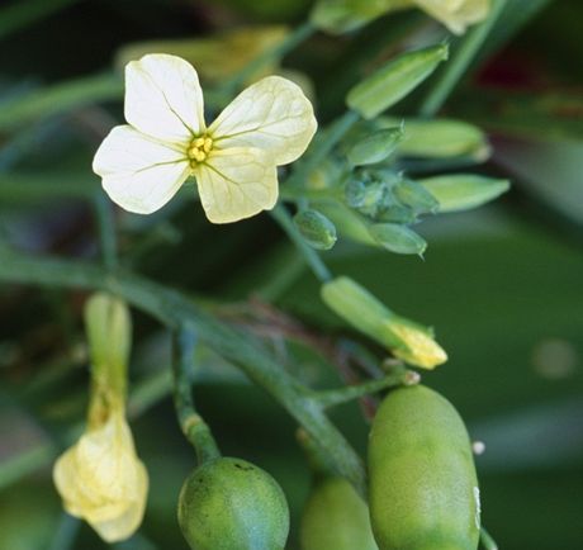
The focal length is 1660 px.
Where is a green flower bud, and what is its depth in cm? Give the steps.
Location: (383, 323)
Edge pixels: (322, 285), (441, 363)
Apparent span = sqrt((441 - 322)^2 + (363 - 285)^2) = 142 px
True span ≈ 1.4 cm
Distance = focal length * true span / apparent span = 1660 * 1.4 / 142 = 16.4 cm
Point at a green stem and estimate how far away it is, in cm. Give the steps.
Location: (186, 399)
Edge pixels: (178, 331), (203, 463)
Apparent span = sqrt((203 - 178)^2 + (463 - 331)^2) = 134 px
True span ≈ 1.3 cm
Distance = focal length * true span / apparent span = 1660 * 1.3 / 134 = 16.1 cm
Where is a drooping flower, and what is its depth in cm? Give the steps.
Location: (107, 435)
Edge pixels: (104, 539), (107, 295)
Apparent span = sqrt((107 - 104)^2 + (539 - 295)^2) = 244 px
True span ≈ 2.4 cm
Distance = focal length * true span / apparent span = 1660 * 2.4 / 244 = 16.3 cm
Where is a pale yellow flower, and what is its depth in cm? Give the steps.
Location: (199, 146)
Edge pixels: (100, 146), (311, 138)
Apparent span = sqrt((311 - 100)^2 + (146 - 138)^2) = 211 px
True span ≈ 1.9 cm
Distance = focal length * true span / apparent span = 1660 * 1.9 / 211 = 14.9 cm
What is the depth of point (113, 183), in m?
0.148
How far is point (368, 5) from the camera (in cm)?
18.3
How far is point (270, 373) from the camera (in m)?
0.160
